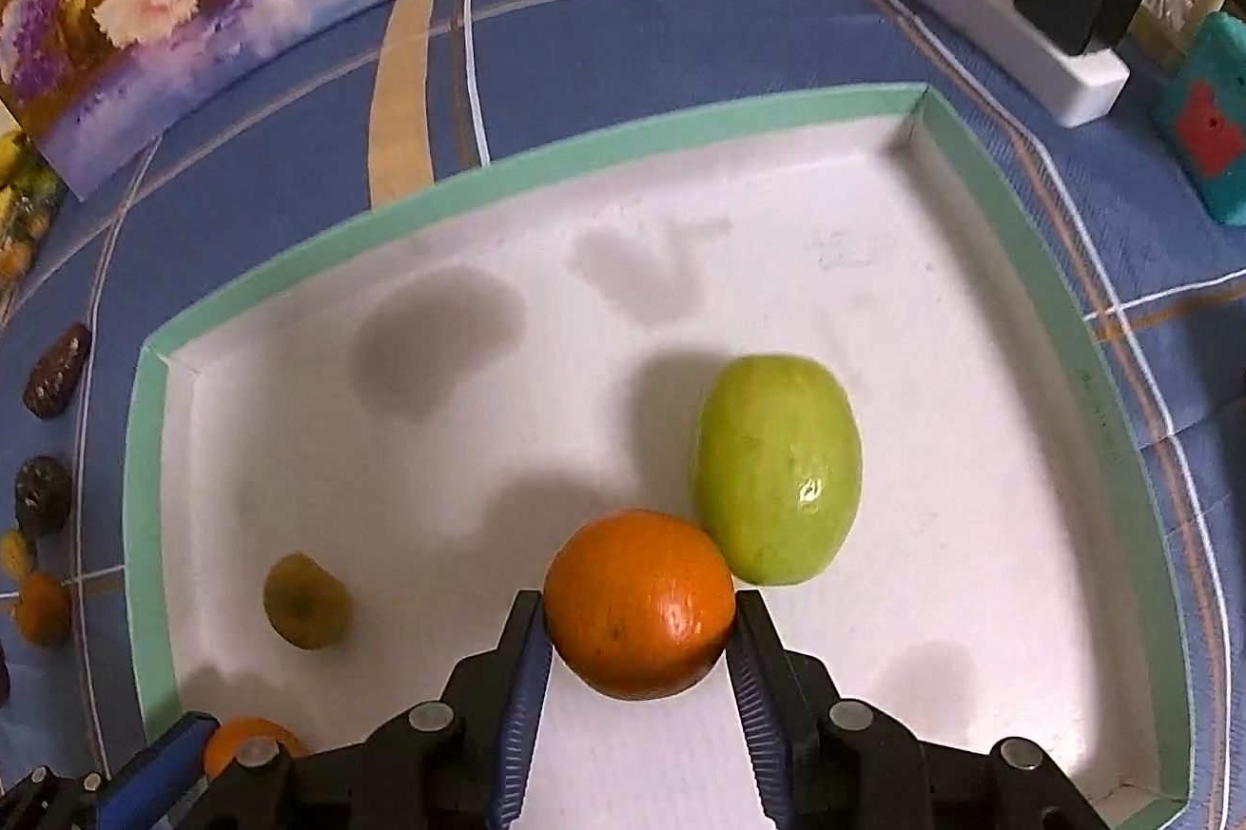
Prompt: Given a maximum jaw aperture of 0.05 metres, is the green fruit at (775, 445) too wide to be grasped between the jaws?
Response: nope

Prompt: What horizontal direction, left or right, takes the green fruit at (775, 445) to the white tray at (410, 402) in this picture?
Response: left

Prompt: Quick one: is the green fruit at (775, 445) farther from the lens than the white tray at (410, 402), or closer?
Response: closer

